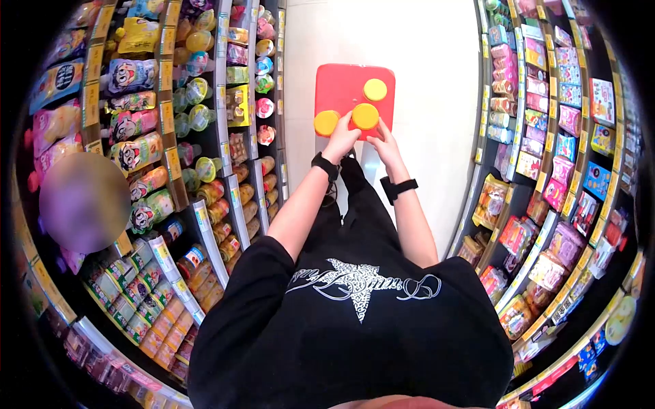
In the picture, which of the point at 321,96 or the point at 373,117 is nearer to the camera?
the point at 373,117

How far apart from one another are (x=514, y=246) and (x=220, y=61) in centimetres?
157.0

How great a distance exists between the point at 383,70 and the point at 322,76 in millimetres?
220

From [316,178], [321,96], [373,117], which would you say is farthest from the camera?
[321,96]

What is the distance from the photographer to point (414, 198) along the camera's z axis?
405 mm

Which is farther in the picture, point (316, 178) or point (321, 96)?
point (321, 96)

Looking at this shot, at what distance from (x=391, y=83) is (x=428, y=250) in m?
0.566

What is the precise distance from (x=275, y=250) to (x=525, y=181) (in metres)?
1.244

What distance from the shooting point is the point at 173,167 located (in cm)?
41.8

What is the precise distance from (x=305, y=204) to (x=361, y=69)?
0.569m

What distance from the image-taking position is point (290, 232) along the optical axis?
0.344 m

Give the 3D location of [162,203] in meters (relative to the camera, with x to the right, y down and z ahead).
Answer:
(-0.434, -0.005, 0.404)

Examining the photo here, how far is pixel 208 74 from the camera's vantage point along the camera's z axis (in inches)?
20.41

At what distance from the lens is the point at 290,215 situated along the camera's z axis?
1.154 feet

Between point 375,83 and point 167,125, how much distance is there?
56.6cm

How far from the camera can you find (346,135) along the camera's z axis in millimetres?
415

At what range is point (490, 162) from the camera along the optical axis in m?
1.016

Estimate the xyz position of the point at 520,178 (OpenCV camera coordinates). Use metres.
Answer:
(1.011, -0.143, 0.778)

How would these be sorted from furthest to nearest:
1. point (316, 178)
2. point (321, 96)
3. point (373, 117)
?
point (321, 96), point (373, 117), point (316, 178)

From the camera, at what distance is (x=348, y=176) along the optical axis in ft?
3.884

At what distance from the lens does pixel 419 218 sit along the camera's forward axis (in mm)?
390

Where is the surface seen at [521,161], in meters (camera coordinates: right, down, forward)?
(0.964, -0.221, 0.716)
